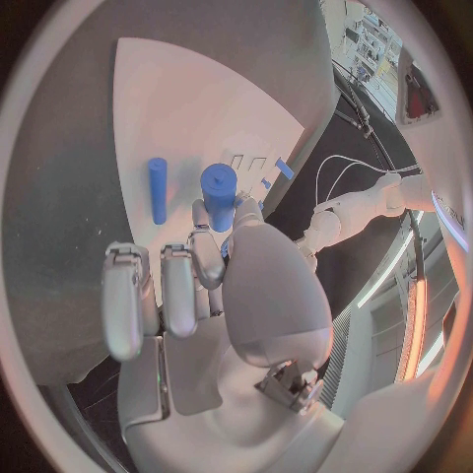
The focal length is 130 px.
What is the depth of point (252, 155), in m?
0.188
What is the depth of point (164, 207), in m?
0.105
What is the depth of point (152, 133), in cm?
7.2
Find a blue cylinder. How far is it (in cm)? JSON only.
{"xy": [157, 167], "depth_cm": 8.1}
